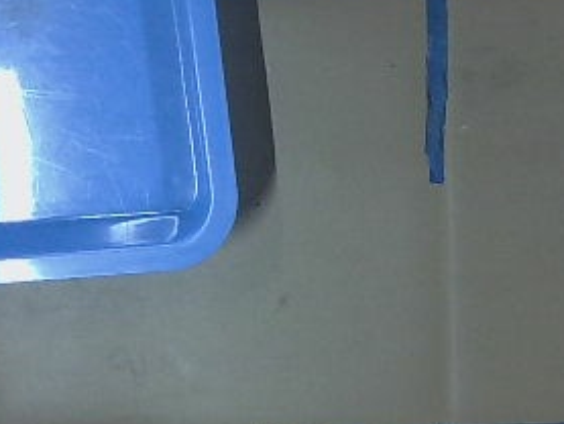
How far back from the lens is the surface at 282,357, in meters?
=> Close to 0.503 m.
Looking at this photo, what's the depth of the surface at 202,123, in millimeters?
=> 454 mm from the camera.
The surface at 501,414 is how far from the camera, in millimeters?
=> Maybe 496 mm.
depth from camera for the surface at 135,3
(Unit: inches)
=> 18.6 in from the camera.
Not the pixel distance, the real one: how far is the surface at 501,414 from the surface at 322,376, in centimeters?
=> It comes to 9.8 cm.
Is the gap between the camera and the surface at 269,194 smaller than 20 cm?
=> No
